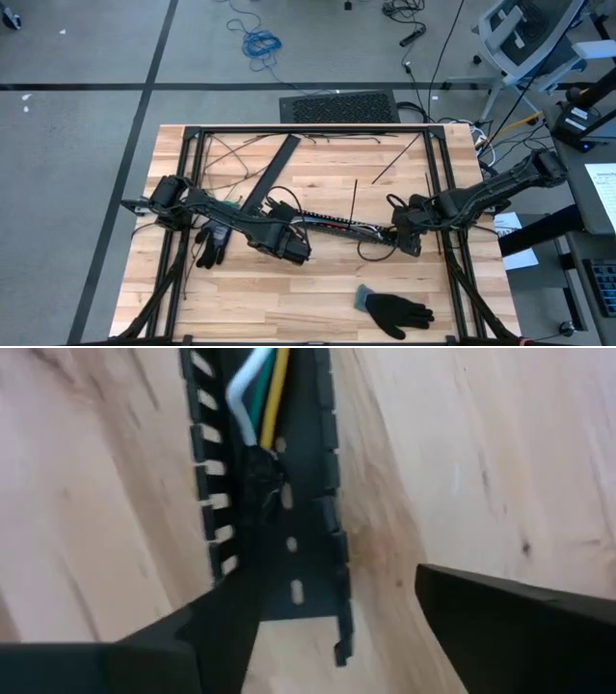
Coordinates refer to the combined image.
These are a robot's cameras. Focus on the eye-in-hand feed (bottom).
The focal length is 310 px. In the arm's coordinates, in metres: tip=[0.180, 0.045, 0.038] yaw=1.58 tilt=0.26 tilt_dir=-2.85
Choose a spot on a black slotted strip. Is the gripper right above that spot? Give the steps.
Black slotted strip: pixel (308, 493)
Going straight down, the gripper lands at: (337, 552)
Offset right in the picture ≈ -0.015 m
Offset up in the picture ≈ 0.028 m
Picture right, in the arm's axes = (cos(yaw), sin(yaw)) = (cos(1.58), sin(1.58)) = (-0.009, 1.000)
Picture up, in the arm's axes = (-sin(yaw), cos(yaw)) = (-1.000, -0.009)
Move = offset right × picture right + offset up × picture up = -0.015 × (-0.009, 1.000) + 0.028 × (-1.000, -0.009) = (-0.028, -0.015) m
Goal = tip + move = (0.180, 0.045) + (-0.028, -0.015) = (0.152, 0.030) m
Length of the move = √((-0.028)² + (-0.015)²) = 0.032 m
Lined up (within 0.02 m)? 0.032 ≥ 0.02, so no
